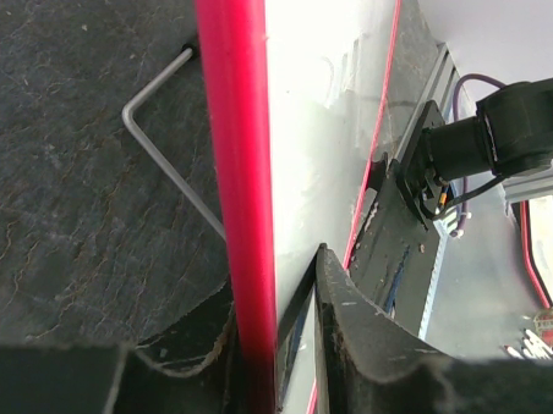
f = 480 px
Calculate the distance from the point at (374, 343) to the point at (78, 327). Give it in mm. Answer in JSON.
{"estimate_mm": 148}
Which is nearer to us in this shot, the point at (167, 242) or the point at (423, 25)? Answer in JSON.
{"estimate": "point at (167, 242)"}
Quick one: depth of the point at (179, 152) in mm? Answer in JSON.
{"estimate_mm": 252}
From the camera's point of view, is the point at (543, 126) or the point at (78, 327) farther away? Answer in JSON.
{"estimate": "point at (543, 126)"}
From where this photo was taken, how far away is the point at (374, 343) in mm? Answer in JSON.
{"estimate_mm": 78}
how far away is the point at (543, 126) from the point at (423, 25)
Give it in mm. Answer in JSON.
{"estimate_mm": 318}
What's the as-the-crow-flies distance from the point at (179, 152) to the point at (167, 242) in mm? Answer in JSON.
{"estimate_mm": 50}
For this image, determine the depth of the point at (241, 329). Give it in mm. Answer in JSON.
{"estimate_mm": 82}
